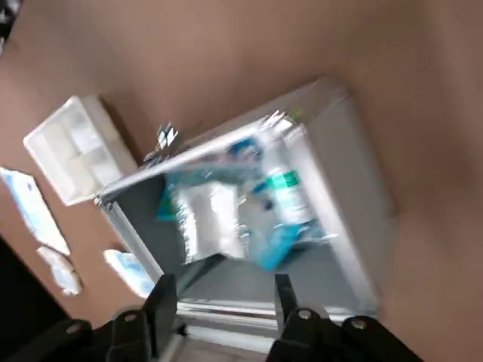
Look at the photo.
The disinfectant at pixel (290, 195) closer than 8 inches to the fingertips? Yes or no? Yes
